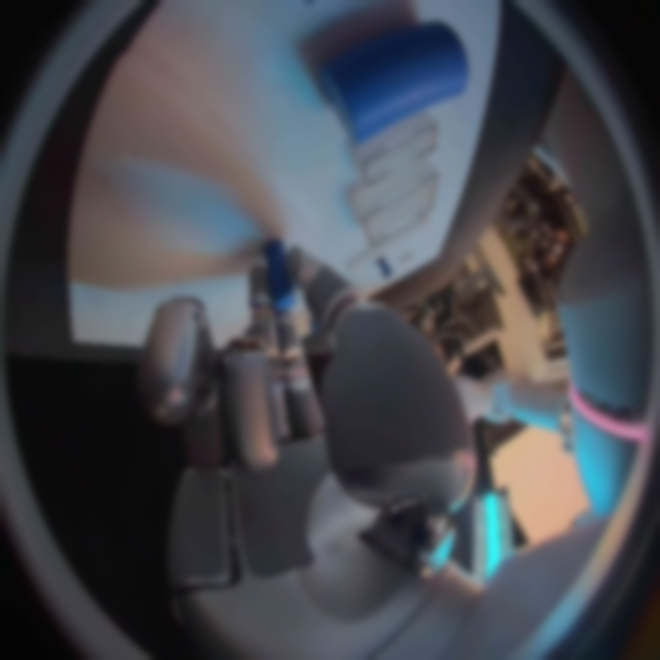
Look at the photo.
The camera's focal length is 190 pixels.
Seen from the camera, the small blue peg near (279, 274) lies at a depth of 12 cm.
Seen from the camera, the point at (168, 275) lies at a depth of 11 cm.
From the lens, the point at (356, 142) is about 6 cm away.
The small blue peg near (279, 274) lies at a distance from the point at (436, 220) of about 21 cm.
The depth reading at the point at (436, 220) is 20 cm.
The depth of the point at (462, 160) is 12 cm.
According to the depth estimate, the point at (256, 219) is 11 cm from the camera.
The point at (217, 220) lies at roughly 10 cm from the camera.
